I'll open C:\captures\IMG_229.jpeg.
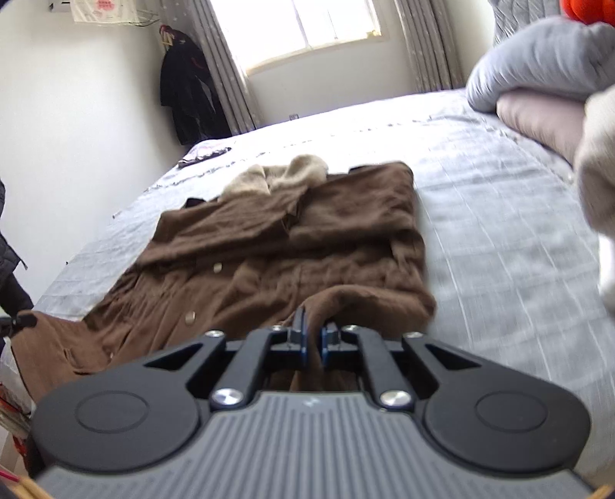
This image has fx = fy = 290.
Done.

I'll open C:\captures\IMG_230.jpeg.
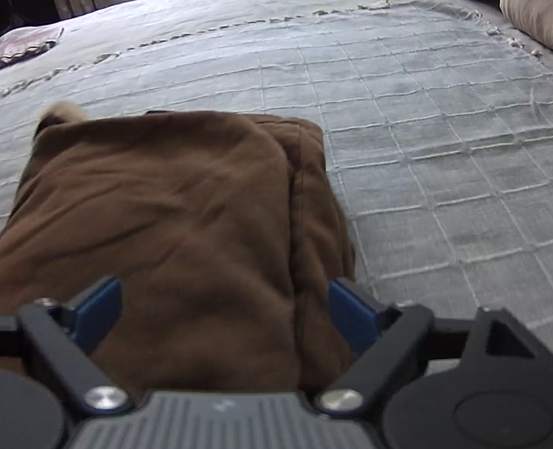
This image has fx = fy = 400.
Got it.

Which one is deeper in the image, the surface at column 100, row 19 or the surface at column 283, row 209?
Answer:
the surface at column 100, row 19
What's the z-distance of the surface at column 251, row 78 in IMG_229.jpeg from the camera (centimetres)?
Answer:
about 224.3 centimeters
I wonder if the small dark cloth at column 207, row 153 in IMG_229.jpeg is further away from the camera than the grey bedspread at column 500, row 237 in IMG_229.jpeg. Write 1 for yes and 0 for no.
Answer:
1
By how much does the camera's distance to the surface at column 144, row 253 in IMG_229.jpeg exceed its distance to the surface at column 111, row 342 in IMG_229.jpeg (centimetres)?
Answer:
about 20.4 centimeters
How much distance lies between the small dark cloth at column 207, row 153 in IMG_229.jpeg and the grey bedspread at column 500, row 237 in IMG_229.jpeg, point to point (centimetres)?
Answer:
about 137.8 centimeters
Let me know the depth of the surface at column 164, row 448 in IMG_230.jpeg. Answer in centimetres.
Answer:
about 4.6 centimeters
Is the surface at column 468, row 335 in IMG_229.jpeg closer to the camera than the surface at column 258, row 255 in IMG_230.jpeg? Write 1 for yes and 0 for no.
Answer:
0
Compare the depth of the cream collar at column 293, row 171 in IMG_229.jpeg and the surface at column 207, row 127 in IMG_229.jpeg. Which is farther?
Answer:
the surface at column 207, row 127 in IMG_229.jpeg
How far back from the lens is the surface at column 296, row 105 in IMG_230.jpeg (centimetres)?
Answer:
about 48.9 centimeters
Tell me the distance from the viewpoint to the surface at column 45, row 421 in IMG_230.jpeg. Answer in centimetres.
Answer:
about 4.6 centimeters
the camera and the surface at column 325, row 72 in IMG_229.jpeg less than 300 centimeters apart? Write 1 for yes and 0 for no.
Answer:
1
